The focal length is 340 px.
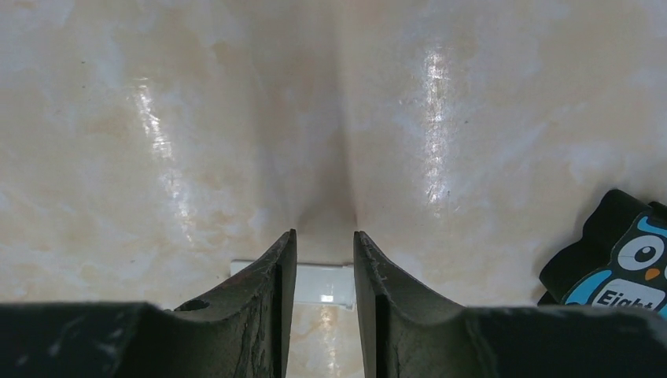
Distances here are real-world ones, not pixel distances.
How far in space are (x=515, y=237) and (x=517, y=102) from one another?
63 millimetres

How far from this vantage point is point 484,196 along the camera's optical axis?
149 millimetres

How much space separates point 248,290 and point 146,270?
11.0cm

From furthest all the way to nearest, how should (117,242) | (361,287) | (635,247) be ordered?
1. (117,242)
2. (635,247)
3. (361,287)

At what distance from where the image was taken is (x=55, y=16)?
119 mm

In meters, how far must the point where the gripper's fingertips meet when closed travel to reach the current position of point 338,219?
0.011

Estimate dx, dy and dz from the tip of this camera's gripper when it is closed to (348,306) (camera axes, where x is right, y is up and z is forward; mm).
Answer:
(12, -39, 26)

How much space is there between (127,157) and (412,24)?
4.91 inches

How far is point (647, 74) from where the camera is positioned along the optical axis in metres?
0.127

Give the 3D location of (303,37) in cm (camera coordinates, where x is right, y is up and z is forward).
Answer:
(-1.1, 5.5, 12.2)

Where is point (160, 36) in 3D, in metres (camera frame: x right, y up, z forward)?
(-0.063, 0.056, 0.122)

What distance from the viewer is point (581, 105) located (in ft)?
0.432

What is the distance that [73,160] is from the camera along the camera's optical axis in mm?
142

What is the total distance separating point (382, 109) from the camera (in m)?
0.132

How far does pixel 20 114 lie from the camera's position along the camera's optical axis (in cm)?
13.4

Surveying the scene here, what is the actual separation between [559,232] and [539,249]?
0.038ft

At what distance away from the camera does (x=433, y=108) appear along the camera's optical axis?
5.21 inches

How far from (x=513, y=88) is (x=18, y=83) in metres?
0.189

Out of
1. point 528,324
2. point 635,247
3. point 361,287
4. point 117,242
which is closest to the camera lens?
point 528,324

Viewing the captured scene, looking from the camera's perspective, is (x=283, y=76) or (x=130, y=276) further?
(x=130, y=276)

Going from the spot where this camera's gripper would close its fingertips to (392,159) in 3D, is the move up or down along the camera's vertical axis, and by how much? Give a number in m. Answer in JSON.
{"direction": "up", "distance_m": 0.034}

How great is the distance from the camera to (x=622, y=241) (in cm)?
13.7

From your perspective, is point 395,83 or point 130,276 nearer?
point 395,83

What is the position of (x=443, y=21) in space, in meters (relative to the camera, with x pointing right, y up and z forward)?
(0.039, 0.060, 0.119)

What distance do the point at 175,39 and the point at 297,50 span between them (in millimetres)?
45

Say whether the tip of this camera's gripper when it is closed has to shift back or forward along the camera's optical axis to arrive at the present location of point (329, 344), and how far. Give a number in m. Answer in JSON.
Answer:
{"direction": "forward", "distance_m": 0.038}

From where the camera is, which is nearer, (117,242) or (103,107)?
(103,107)
